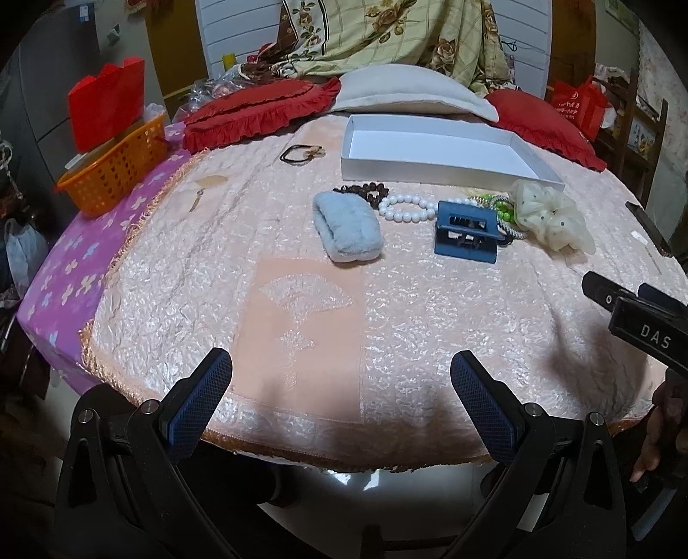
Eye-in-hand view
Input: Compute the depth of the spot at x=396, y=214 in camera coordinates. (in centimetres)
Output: 26.3
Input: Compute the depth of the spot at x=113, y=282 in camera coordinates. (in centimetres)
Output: 24.0
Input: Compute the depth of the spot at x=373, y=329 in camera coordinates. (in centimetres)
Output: 19.0
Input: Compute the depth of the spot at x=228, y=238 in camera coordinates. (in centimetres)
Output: 26.8
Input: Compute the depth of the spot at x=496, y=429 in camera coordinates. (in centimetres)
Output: 6.5
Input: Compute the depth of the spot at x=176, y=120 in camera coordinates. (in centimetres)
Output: 80.3
